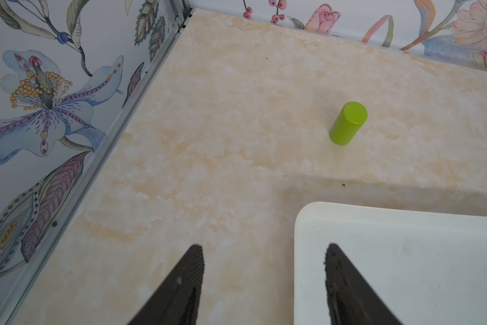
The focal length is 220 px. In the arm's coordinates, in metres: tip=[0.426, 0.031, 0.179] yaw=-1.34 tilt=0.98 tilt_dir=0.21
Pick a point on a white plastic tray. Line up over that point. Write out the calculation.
White plastic tray: at (463, 275)
Spot straight below the gripper: (260, 261)
Gap right in the picture ≈ 0.220 m
Gap up in the picture ≈ -0.013 m
Picture right, in the arm's axes = (cos(yaw), sin(yaw)) = (cos(-1.34), sin(-1.34)) = (0.229, -0.973)
Picture up, in the arm's axes = (-sin(yaw), cos(yaw)) = (0.973, 0.229)
Move = gap right * picture right + gap up * picture up = 0.220 * (0.229, -0.973) + (-0.013) * (0.973, 0.229) = (0.038, -0.217) m
Goal = tip + move = (0.426, 0.031) + (0.038, -0.217) = (0.464, -0.186) m
Length of the move = sqrt(0.038^2 + (-0.217)^2) = 0.220 m
Lined up before moving (within 0.02 m)? 0.220 >= 0.02, so no
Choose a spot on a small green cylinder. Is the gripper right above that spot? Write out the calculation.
Small green cylinder: at (352, 118)
Spot straight below the gripper: (260, 261)
Gap right in the picture ≈ 0.104 m
Gap up in the picture ≈ 0.136 m
Picture right, in the arm's axes = (cos(yaw), sin(yaw)) = (cos(-1.34), sin(-1.34)) = (0.229, -0.973)
Picture up, in the arm's axes = (-sin(yaw), cos(yaw)) = (0.973, 0.229)
Move = gap right * picture right + gap up * picture up = 0.104 * (0.229, -0.973) + 0.136 * (0.973, 0.229) = (0.156, -0.070) m
Goal = tip + move = (0.426, 0.031) + (0.156, -0.070) = (0.582, -0.039) m
Length of the move = sqrt(0.156^2 + (-0.070)^2) = 0.171 m
Lined up (within 0.02 m)? 0.171 >= 0.02, so no
